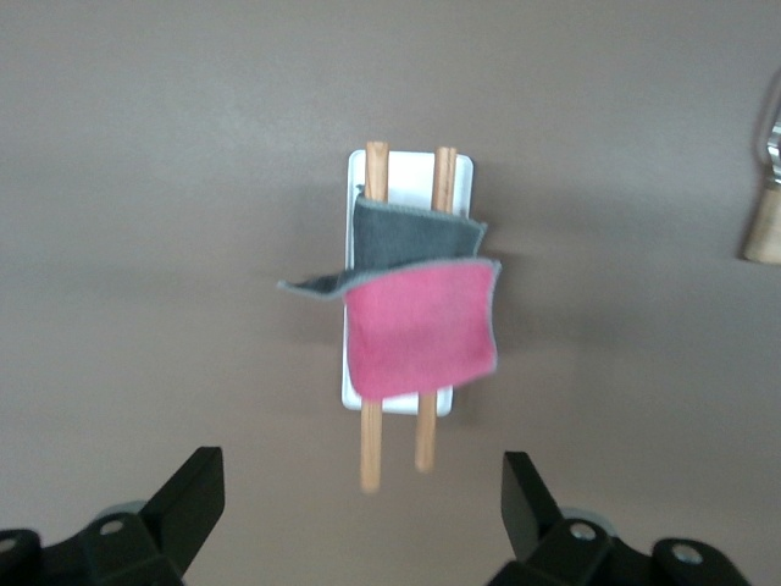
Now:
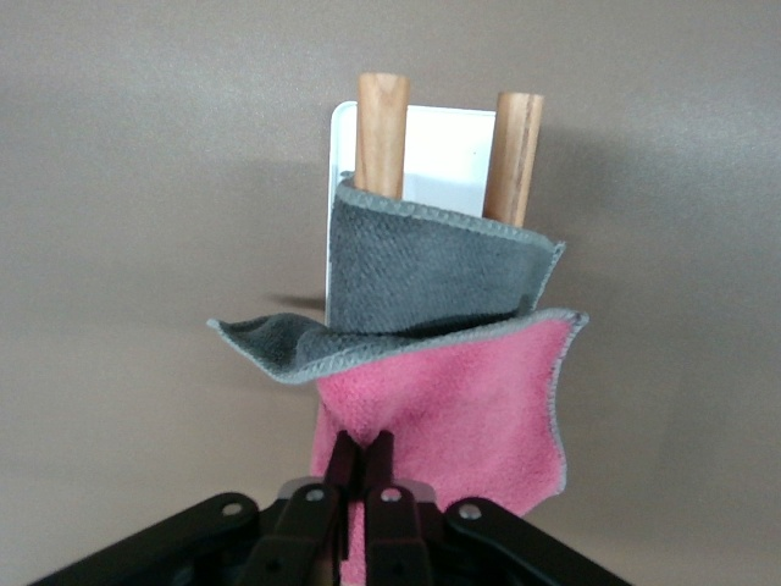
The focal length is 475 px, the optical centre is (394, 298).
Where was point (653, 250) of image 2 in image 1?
[553, 237]
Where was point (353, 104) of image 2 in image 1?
[361, 151]
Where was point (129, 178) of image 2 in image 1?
[221, 200]
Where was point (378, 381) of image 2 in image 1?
[378, 291]
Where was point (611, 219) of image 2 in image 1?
[524, 217]
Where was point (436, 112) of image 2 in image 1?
[411, 155]
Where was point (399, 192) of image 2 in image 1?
[386, 198]
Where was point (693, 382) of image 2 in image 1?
[590, 325]
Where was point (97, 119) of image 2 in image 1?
[203, 164]
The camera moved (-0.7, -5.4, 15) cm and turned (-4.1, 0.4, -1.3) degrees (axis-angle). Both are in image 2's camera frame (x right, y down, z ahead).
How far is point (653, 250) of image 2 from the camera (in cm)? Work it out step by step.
Match in image 1: (553, 237)
Lens distortion: small
Corrected for the turn = (553, 237) rotated by (4.1, -0.4, 1.3) degrees = (553, 206)
Parallax in x = 553 − 653 = -100 px
Pixels from centre = 553 − 394 = 159 px
Depth = (focal length × move right − pixels from centre × move ahead) ÷ parallax = (475 × (-0.7) − 159 × 15) ÷ (-100) = (-332.5 − 2385) ÷ (-100) = -2717.5 ÷ (-100) = 27.2 cm
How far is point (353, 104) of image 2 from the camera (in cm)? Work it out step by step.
Match in image 1: (361, 151)
Lens distortion: small
Corrected for the turn = (361, 151) rotated by (4.1, -0.4, 1.3) degrees = (361, 112)
Parallax in x = 361 − 353 = 8 px, too small to triangulate
Estimated depth ≈ 24.7 cm
